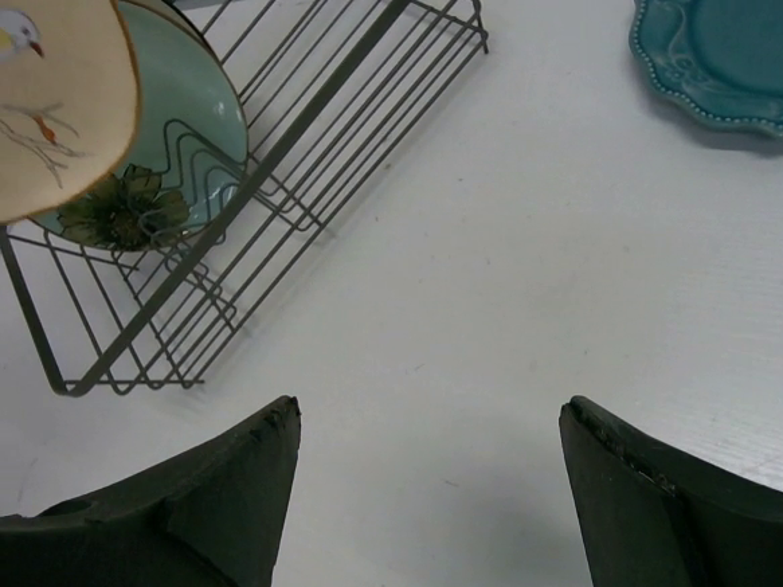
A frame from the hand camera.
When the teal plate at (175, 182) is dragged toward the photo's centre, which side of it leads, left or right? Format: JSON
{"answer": "right"}
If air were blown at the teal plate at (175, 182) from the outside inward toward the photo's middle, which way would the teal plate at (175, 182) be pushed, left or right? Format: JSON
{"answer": "right"}
